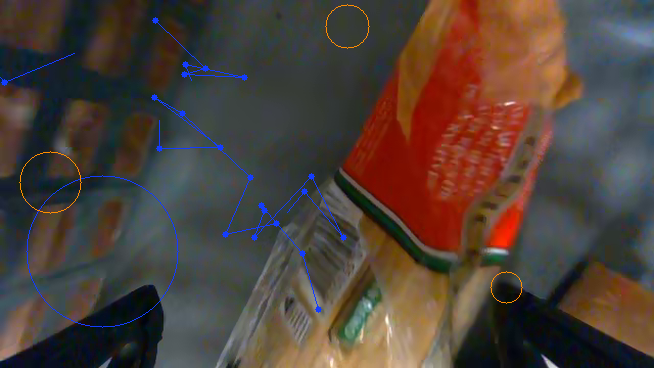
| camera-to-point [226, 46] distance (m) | 0.145 |
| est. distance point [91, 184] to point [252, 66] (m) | 0.081 |
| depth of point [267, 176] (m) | 0.148 |
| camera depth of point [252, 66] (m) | 0.144 |
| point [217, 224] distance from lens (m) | 0.152 |
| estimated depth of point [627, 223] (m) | 0.127 |
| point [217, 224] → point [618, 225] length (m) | 0.165 |
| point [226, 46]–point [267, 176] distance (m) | 0.060 |
